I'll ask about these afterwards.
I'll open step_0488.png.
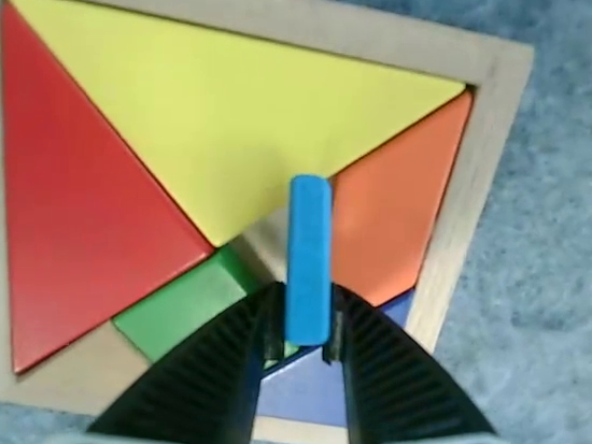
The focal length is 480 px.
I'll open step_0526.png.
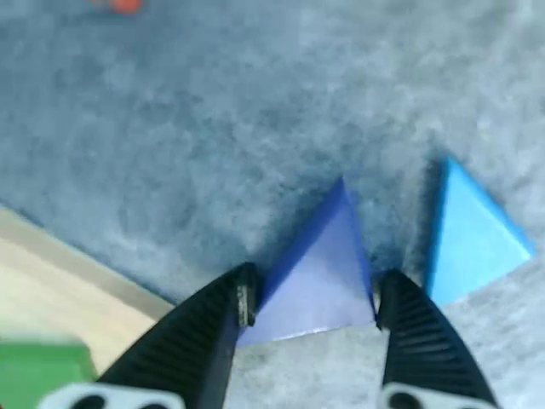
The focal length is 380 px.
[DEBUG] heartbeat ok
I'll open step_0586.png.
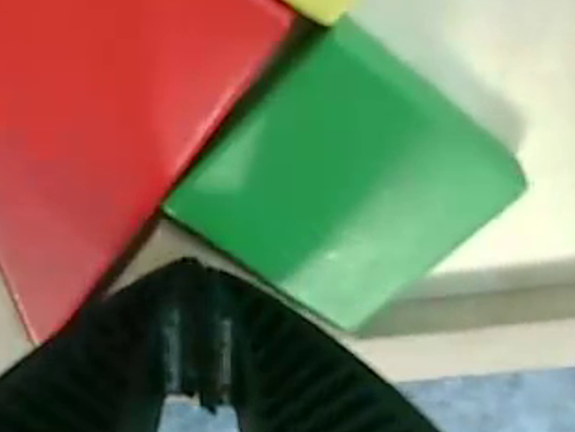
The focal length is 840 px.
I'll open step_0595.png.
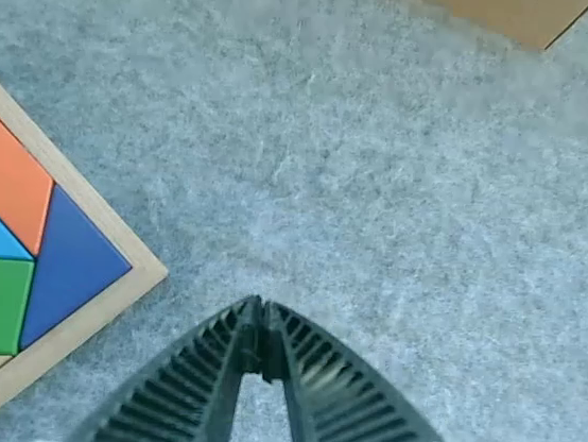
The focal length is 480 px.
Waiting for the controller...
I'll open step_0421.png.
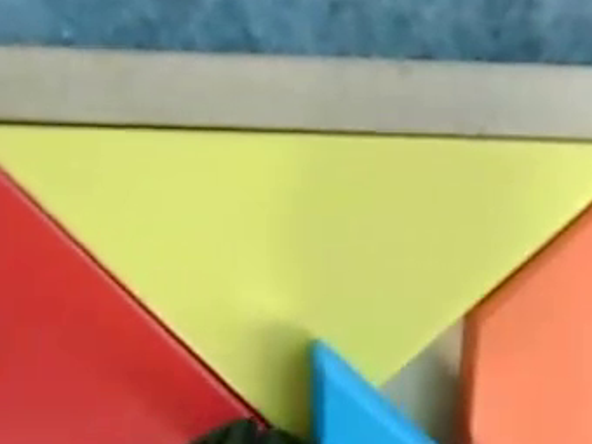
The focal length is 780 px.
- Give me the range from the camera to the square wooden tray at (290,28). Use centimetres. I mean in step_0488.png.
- Looks like 10.0 cm.
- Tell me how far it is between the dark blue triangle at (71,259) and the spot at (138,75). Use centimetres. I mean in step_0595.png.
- Straight line: 9.9 cm.
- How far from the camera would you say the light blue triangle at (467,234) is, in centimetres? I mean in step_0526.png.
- 9.7 cm, roughly.
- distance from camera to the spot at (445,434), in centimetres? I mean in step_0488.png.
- 7.9 cm or so.
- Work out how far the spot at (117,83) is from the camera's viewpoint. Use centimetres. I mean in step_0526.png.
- 9.0 cm or so.
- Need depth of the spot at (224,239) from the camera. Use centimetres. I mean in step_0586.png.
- I'd estimate 11.5 cm.
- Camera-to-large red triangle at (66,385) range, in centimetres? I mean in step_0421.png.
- Roughly 11.9 cm from the viewpoint.
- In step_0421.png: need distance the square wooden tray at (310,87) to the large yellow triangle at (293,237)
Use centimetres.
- Somewhere around 2.1 cm.
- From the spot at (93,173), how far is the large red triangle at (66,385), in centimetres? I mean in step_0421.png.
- Around 3.3 cm.
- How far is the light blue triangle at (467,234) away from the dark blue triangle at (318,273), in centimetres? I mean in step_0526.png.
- Around 3.9 cm, point to point.
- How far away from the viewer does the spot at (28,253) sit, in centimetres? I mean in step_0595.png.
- About 18.5 cm.
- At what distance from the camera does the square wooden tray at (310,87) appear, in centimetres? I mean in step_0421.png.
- It's roughly 11.3 cm from the lens.
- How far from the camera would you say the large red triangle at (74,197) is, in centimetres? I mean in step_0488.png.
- I'd say 11.6 cm.
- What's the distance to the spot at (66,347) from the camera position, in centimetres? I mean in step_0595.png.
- 17.9 cm.
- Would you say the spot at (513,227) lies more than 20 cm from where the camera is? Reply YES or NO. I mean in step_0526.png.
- NO
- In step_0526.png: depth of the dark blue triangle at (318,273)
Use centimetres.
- The dark blue triangle at (318,273) sits about 10.5 cm away.
